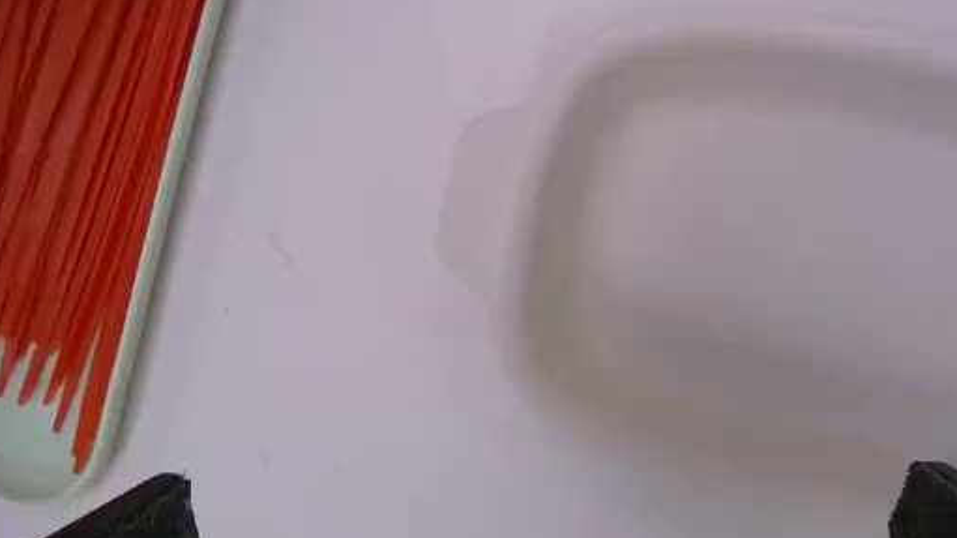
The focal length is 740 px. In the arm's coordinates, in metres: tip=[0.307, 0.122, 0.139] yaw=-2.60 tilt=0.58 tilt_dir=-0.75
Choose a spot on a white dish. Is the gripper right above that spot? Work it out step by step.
White dish: pixel (824, 254)
Spot straight below the gripper: (638, 385)
Gap right in the picture: about 0.066 m
Gap up in the picture: about 0.046 m
Picture right, in the arm's axes = (cos(yaw), sin(yaw)) = (cos(-2.60), sin(-2.60)) = (-0.857, -0.516)
Picture up, in the arm's axes = (-sin(yaw), cos(yaw)) = (0.516, -0.857)
Move = gap right * picture right + gap up * picture up = 0.066 * (-0.857, -0.516) + 0.046 * (0.516, -0.857) = (-0.033, -0.073) m
New position = tip + move = (0.307, 0.122) + (-0.033, -0.073) = (0.274, 0.049) m
Length of the move = sqrt((-0.033)^2 + (-0.073)^2) = 0.080 m
Lined up (within 0.02 m)? 0.080 >= 0.02, so no
